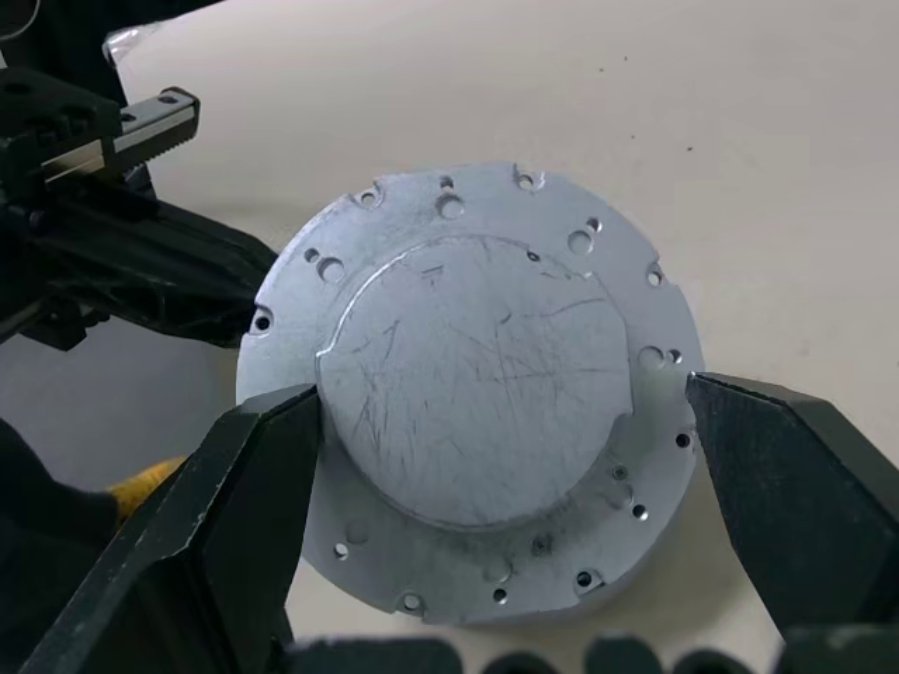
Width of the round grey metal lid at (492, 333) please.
0.070 m

